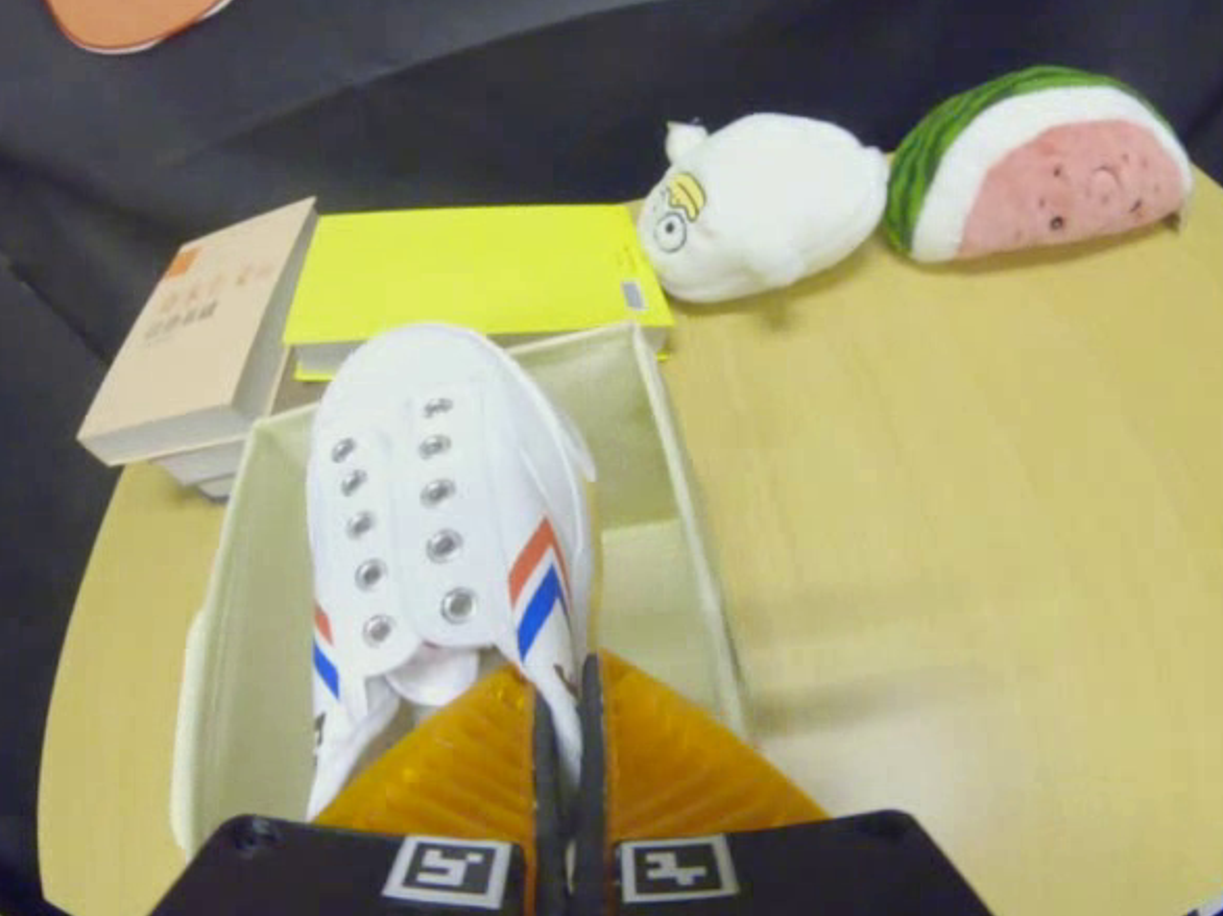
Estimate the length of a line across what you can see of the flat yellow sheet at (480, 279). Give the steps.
True span ≈ 25.2 cm
Edges: (295, 302), (643, 260)
Apparent span = sqrt((643 - 295)^2 + (302 - 260)^2) = 351 px
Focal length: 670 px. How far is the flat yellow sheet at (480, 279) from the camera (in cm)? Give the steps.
Depth = focal length * true span / apparent span = 670 * 25.2 / 351 = 48.1 cm
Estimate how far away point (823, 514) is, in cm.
35.9
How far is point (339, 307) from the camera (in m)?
0.425
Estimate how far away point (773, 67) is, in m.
0.609
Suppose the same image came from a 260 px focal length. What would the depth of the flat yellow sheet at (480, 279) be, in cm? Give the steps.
Depth = focal length * true span / apparent span = 260 * 25.2 / 351 = 18.7 cm
